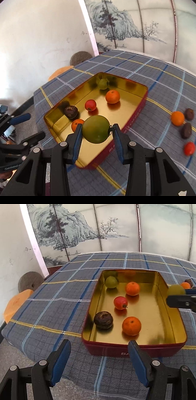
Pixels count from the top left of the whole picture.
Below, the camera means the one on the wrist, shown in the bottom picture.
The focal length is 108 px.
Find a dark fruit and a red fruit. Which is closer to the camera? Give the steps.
Dark fruit: pixel (103, 320), depth: about 21.1 cm
Red fruit: pixel (120, 303), depth: about 23.6 cm
Depths: 21.1 < 23.6
Closer: dark fruit
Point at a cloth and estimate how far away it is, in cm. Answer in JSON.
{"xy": [56, 306], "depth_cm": 30.2}
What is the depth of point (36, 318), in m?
0.282
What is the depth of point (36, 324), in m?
0.264
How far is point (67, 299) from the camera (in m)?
0.315
